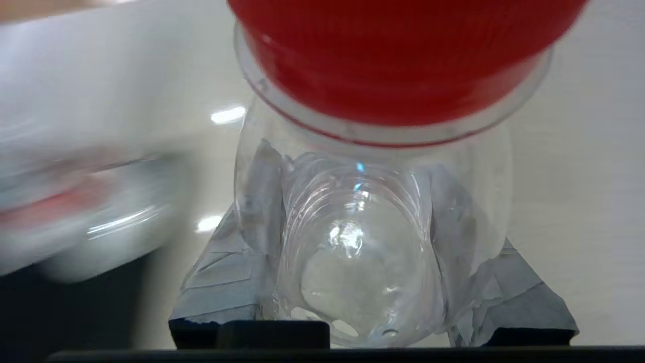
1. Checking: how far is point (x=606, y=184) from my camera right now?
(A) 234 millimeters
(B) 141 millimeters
(A)
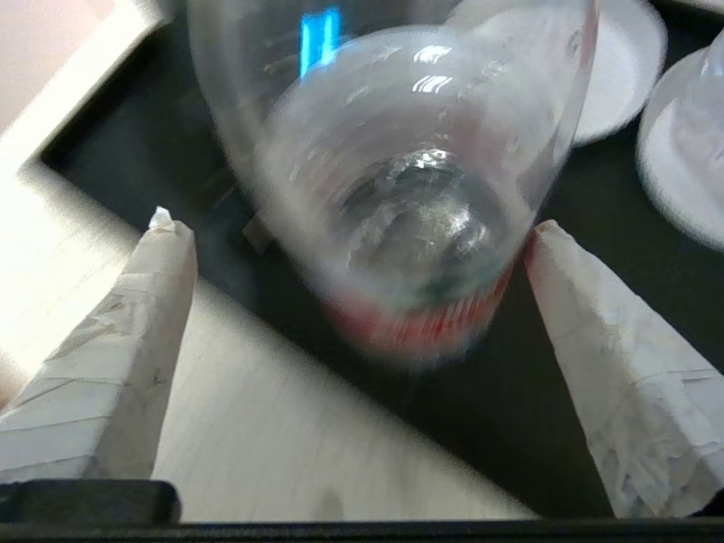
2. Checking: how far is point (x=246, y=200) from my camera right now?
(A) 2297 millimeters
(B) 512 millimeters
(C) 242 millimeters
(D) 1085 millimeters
(C)
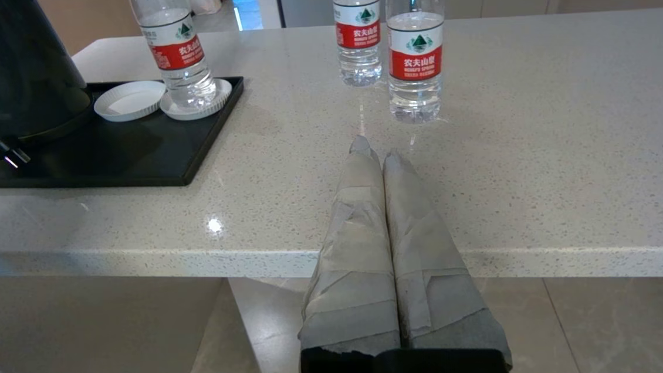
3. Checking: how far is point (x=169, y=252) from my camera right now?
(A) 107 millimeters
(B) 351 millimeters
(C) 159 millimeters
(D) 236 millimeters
(B)
